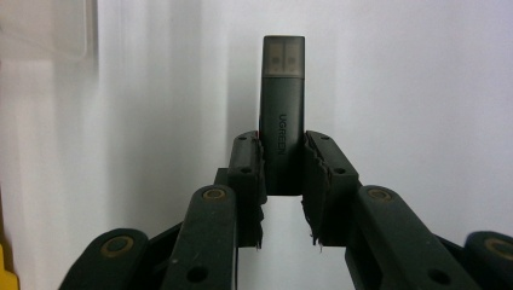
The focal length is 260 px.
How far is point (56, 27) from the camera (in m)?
0.161
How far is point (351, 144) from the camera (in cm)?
16.1
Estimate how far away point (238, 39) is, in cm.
15.9
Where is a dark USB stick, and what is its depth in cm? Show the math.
Position in the image: (282, 97)
Edge pixels: (280, 195), (283, 37)
Span in the image = √((283 − 280)² + (195 − 37)²) = 158 px
True span ≈ 5.3 cm
Distance from the camera = focal length × true span ÷ span in the image = 260 × 5.3 ÷ 158 = 8.7 cm
